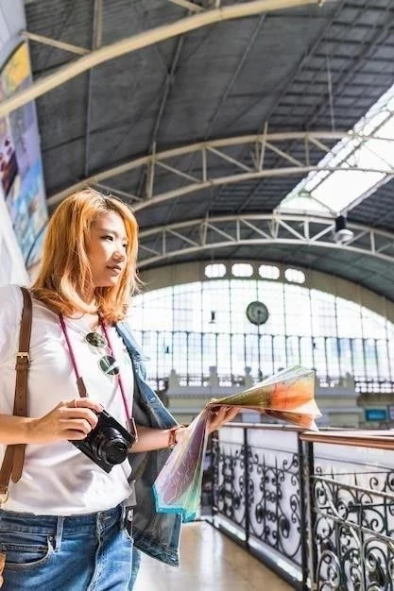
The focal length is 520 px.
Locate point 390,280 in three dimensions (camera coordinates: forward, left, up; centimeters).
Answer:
(2389, -884, 67)

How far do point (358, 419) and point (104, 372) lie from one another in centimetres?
2026

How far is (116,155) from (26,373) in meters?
10.0

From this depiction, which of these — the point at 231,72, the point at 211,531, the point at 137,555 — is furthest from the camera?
the point at 231,72

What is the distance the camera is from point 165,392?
17.9 metres

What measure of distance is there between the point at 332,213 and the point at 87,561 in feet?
55.6

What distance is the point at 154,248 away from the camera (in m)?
20.1

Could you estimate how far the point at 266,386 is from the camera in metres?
1.10

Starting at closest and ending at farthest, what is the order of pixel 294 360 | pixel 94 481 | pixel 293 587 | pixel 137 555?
pixel 94 481 < pixel 137 555 < pixel 293 587 < pixel 294 360

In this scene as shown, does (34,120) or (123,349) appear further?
(34,120)

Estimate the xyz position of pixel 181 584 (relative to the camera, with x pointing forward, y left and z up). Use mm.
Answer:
(3299, 95, -1825)

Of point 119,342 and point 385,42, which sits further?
point 385,42

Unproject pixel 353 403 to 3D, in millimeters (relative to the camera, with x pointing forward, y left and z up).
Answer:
(19594, -5869, -4048)

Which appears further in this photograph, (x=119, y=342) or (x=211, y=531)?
(x=211, y=531)

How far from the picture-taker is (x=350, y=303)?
84.0 feet

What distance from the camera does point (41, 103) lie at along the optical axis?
723cm

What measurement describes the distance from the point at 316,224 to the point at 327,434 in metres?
17.9

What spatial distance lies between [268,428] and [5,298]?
3.24 m

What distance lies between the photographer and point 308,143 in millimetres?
12492

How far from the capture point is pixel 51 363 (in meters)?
1.00

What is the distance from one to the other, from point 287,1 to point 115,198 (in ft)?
20.1

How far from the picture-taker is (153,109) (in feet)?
30.2

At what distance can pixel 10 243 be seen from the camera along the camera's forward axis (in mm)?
6551
